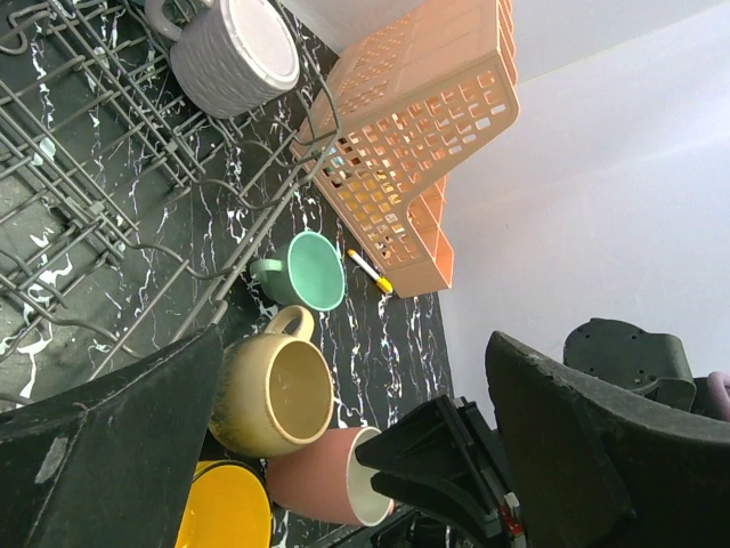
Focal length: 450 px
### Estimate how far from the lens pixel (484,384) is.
864 mm

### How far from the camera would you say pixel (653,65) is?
805 mm

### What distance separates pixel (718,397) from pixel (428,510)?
218 mm

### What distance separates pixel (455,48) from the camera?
496 mm

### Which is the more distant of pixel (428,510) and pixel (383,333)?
Pixel (383,333)

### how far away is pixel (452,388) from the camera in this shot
868 mm

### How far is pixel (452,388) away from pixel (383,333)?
271 mm

